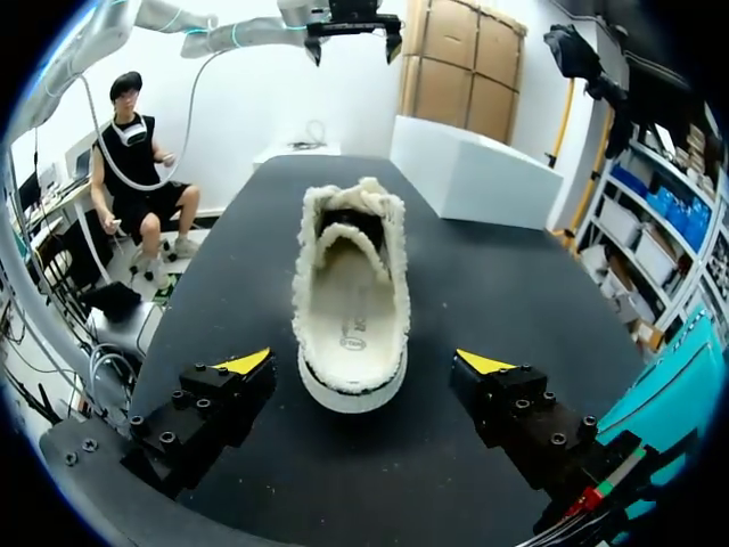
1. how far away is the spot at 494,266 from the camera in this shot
~11.9 inches
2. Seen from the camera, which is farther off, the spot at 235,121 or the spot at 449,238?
The spot at 235,121
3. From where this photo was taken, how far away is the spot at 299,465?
~4.3 inches
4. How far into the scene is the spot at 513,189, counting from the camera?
~14.4 inches
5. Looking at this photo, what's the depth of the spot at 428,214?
~15.5 inches
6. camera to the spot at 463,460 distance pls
~4.6 inches
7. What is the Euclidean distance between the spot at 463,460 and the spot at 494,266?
~10.1 inches
